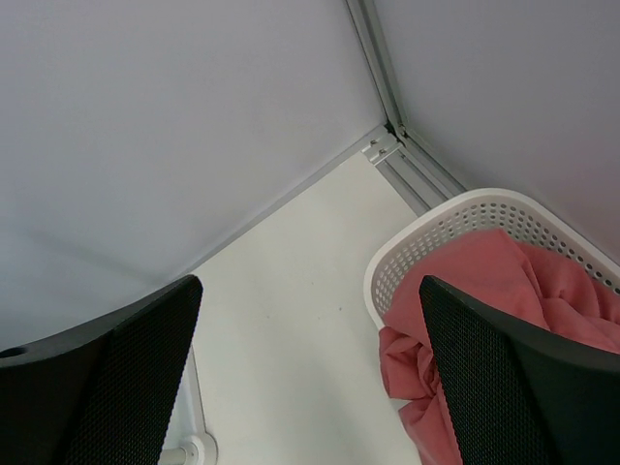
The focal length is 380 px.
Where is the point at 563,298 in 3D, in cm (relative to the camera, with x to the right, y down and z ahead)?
(24.7, 6.3, 37.2)

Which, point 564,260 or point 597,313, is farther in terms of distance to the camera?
point 564,260

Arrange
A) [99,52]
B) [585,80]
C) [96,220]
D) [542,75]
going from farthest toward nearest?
[96,220], [99,52], [542,75], [585,80]

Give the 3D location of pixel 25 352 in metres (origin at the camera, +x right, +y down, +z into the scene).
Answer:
(-0.058, 0.024, 0.076)

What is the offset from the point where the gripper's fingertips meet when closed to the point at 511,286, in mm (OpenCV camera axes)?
(192, 33, 215)

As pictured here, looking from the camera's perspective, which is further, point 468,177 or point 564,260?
point 468,177

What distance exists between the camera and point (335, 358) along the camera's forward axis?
54.3cm

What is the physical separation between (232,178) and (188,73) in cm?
19.3

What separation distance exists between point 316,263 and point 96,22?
1.397 feet

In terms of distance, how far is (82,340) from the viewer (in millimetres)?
83

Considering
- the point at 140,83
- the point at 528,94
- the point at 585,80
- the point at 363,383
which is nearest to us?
the point at 585,80

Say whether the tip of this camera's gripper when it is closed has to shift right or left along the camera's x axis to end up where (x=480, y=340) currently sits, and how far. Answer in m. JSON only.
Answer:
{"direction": "right", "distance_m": 0.044}

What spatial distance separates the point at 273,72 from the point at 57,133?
290mm

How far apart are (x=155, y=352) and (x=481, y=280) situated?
13.47 inches

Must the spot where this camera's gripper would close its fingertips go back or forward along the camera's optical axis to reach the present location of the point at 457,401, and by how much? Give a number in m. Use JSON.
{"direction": "back", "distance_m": 0.038}

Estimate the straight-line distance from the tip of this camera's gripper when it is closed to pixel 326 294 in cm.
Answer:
45.1

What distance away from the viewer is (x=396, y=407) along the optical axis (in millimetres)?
486

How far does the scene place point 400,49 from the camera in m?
0.527

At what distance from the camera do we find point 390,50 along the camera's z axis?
55.9 centimetres

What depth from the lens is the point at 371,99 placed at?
659 mm

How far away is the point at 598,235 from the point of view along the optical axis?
0.388 m

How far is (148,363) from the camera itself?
0.342 ft

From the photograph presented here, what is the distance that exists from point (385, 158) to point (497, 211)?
0.814ft

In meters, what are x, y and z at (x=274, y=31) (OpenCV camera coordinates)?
(-0.053, -0.269, 0.498)

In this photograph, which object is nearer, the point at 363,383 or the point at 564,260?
the point at 564,260

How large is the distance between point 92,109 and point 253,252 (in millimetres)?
334

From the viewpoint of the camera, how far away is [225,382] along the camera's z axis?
595 mm
